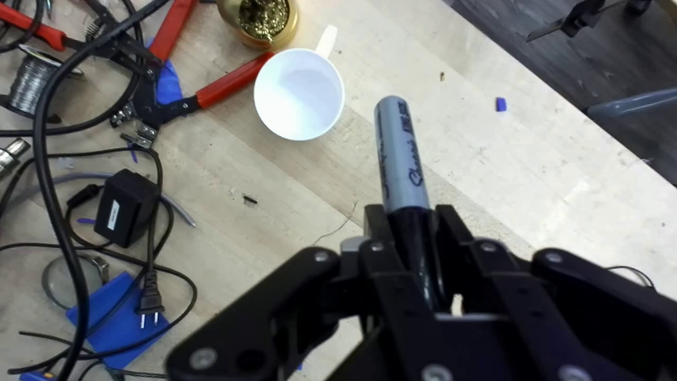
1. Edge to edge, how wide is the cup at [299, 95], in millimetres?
73 millimetres
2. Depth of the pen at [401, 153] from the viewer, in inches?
7.2 inches
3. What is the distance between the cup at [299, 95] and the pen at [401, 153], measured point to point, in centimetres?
16.7 centimetres
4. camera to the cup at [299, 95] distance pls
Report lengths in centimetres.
32.5 centimetres
